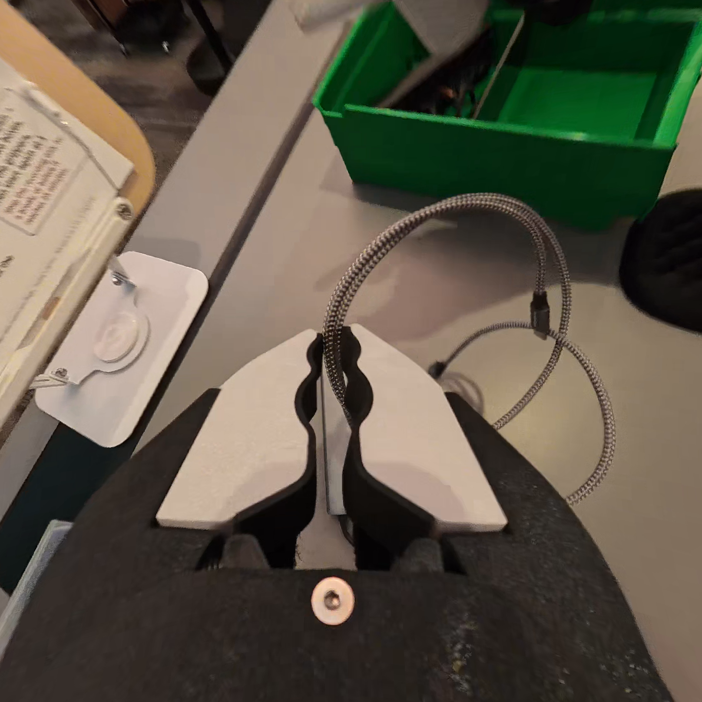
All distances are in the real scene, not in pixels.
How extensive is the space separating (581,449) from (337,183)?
0.37 m

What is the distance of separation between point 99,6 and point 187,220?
8.293ft

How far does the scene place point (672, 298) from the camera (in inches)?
11.33

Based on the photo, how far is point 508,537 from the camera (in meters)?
0.06

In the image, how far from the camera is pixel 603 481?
0.27m

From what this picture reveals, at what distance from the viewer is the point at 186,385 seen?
1.236 feet

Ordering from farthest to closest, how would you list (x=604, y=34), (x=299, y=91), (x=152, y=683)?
1. (x=299, y=91)
2. (x=604, y=34)
3. (x=152, y=683)

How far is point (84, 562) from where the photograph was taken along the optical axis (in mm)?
54

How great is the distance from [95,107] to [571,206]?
0.40 meters

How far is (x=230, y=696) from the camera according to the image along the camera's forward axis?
1.57 inches

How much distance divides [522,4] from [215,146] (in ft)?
1.55

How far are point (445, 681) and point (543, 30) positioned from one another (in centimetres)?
52.6

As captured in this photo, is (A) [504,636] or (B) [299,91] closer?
(A) [504,636]

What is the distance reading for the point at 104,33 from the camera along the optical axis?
7.070ft

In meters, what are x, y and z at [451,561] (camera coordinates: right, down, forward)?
(0.017, 0.036, 0.060)

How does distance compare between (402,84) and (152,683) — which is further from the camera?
(402,84)

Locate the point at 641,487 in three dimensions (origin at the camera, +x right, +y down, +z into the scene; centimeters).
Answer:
(21.2, 10.1, 26.6)

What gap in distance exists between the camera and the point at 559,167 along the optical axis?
0.924 ft

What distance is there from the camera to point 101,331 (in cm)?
41.3

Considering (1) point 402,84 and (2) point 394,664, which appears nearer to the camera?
(2) point 394,664

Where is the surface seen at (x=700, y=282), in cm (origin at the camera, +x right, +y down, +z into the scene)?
(27.1, -5.3, 28.6)

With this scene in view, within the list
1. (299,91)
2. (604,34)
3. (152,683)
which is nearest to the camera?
(152,683)

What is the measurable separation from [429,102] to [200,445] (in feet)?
1.49
